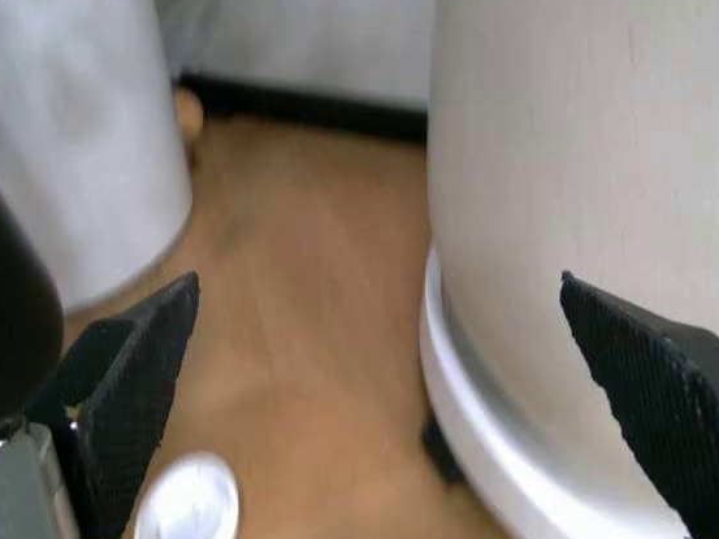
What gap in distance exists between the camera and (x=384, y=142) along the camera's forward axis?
788mm

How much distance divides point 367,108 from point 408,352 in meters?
0.415

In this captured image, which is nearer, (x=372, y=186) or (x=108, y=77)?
(x=108, y=77)

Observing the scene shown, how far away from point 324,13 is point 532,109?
0.633 m

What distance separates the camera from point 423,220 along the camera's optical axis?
641 mm

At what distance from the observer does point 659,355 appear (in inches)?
3.45

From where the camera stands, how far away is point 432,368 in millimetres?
359

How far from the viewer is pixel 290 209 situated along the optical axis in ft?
2.202

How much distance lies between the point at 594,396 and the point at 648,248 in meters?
0.073

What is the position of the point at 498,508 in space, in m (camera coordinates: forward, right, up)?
(0.299, 0.098, -0.127)

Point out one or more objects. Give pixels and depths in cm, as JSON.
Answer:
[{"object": "lid", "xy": [186, 530], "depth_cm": 36.3}]

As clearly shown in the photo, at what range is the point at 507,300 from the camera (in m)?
0.244

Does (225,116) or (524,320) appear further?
(225,116)

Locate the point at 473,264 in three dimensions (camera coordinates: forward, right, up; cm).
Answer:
(26.8, 7.1, 0.2)

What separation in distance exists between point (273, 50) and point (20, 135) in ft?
1.569

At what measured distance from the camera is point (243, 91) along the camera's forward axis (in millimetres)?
864

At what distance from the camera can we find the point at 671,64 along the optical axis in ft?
0.476
